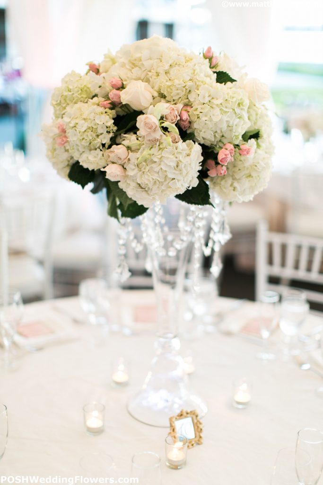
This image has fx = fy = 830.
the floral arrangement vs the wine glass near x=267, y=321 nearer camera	The floral arrangement.
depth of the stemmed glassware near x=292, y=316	2.17m.
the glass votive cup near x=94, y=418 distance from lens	1.86m.
